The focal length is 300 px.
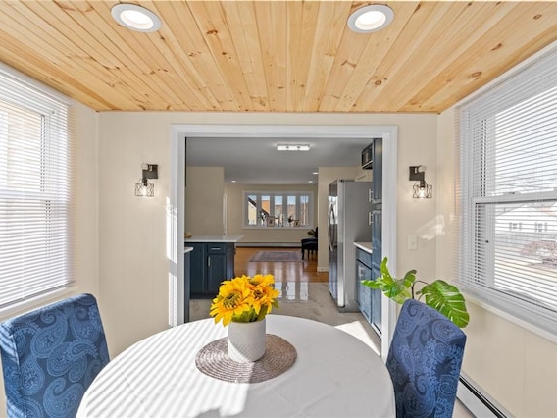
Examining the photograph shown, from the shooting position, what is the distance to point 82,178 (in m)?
2.56

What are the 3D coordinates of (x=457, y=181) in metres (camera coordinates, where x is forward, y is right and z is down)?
(2.39, 1.47, -0.23)

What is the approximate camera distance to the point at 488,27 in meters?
1.37

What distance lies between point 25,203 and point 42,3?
1330mm

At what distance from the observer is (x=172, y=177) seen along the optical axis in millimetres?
2693

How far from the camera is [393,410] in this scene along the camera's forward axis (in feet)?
3.22

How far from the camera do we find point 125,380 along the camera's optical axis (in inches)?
45.3

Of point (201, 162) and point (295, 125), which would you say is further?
point (201, 162)

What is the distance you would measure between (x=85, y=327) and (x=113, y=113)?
1961 mm

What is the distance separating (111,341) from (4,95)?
2.06 metres

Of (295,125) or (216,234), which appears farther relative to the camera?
(216,234)

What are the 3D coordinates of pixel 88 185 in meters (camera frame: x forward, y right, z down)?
(2.63, -1.64, -0.20)

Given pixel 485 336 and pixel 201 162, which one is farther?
pixel 201 162

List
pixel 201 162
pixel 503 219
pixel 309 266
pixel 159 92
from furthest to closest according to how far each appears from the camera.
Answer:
1. pixel 309 266
2. pixel 201 162
3. pixel 159 92
4. pixel 503 219

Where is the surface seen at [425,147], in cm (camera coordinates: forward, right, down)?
(267, 134, -56)

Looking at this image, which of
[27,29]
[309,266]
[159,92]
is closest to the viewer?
[27,29]

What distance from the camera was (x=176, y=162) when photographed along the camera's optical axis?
2.70 metres

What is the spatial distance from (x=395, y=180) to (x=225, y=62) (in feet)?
5.71

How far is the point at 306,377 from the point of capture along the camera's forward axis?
115 cm

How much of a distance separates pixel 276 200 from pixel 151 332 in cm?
948

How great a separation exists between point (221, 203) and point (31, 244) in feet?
15.5

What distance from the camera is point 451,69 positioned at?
5.89 ft

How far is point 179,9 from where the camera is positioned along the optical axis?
129cm
